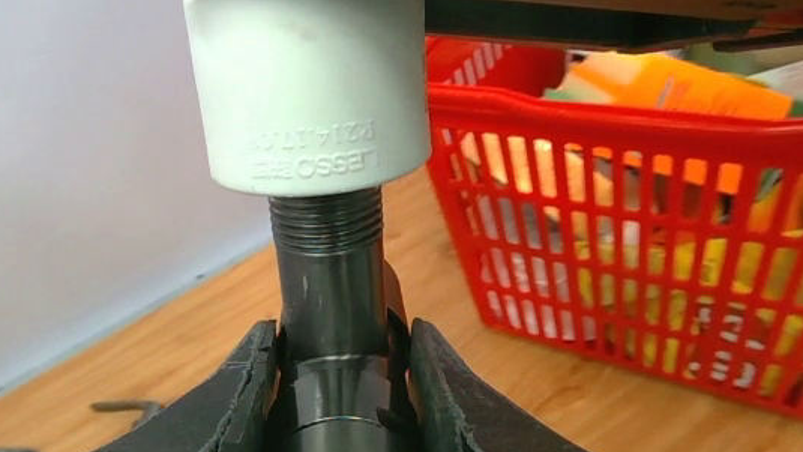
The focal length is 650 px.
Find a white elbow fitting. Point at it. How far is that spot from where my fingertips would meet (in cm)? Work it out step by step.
Where the fingertips would meet: at (346, 334), depth ≈ 14.9 cm
White elbow fitting: at (306, 53), depth ≈ 8.9 cm
Forward = object depth - fingertip depth = 8.9 - 14.9 = -6.0 cm
Right of the fingertips ≈ -0.5 cm
Down from the fingertips ≈ -4.6 cm
Distance = √(forward² + right² + down²) = √((-6.0)² + (-0.5)² + (-4.6)²) = 7.6 cm
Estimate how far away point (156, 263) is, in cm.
67.5
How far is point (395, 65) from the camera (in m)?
0.093
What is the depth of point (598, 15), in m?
0.124
